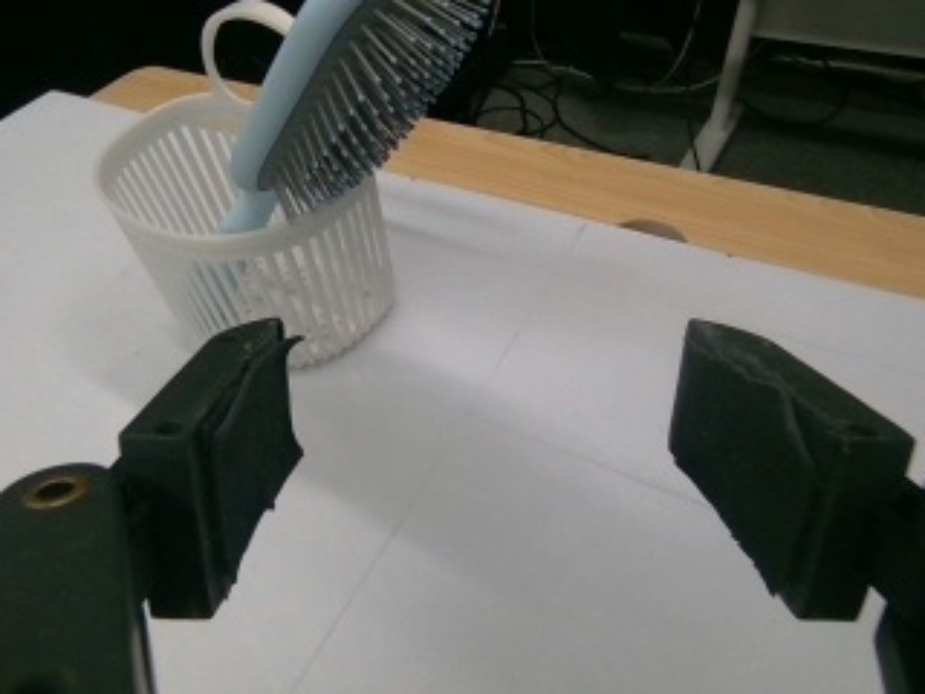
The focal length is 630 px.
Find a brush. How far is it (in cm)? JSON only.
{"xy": [371, 53], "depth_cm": 19.5}
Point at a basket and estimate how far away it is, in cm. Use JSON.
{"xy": [299, 270], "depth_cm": 26.5}
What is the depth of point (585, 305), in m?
0.324
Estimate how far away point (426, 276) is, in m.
0.352
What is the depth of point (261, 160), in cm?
22.5
